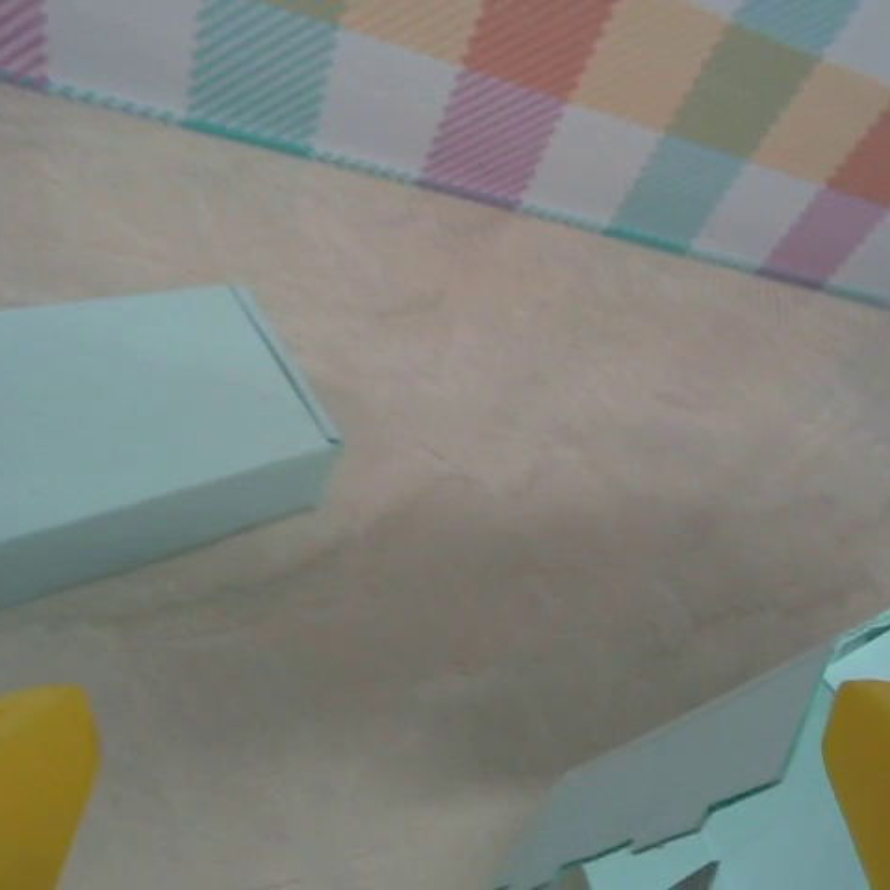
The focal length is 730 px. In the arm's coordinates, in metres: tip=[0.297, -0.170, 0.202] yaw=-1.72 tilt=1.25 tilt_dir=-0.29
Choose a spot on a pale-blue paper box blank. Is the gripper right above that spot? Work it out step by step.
Pale-blue paper box blank: pixel (69, 444)
Spot straight below the gripper: below the picture
Error right in the picture ≈ -0.090 m
Error up in the picture ≈ 0.141 m
Picture right, in the arm's axes = (cos(yaw), sin(yaw)) = (cos(-1.72), sin(-1.72)) = (-0.149, -0.989)
Picture up, in the arm's axes = (-sin(yaw), cos(yaw)) = (0.989, -0.149)
Move = error right × picture right + error up × picture up = -0.090 × (-0.149, -0.989) + 0.141 × (0.989, -0.149) = (0.153, 0.068) m
Goal = tip + move = (0.297, -0.170) + (0.153, 0.068) = (0.450, -0.102) m
Distance to move = √(0.153² + 0.068²) = 0.167 m
Lined up (within 0.02 m)? 0.167 ≥ 0.02, so no
